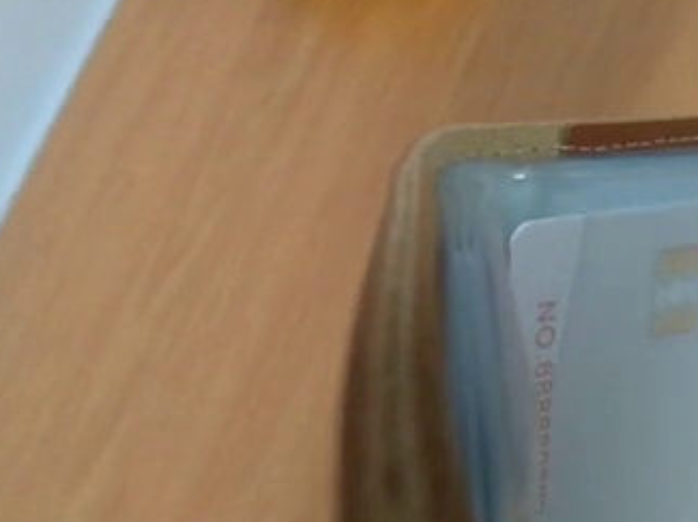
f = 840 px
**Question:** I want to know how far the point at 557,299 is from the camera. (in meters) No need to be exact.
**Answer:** It's about 0.09m away.

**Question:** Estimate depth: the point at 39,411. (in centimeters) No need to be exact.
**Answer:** The camera is 50cm from the point at 39,411.

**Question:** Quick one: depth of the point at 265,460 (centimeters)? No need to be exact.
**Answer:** That's 39cm.

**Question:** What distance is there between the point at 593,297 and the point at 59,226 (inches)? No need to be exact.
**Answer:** That's roughly 20in.

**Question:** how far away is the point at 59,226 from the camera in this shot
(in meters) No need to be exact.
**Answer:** I'd say 0.56m.

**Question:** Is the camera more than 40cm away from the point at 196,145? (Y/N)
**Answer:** Y

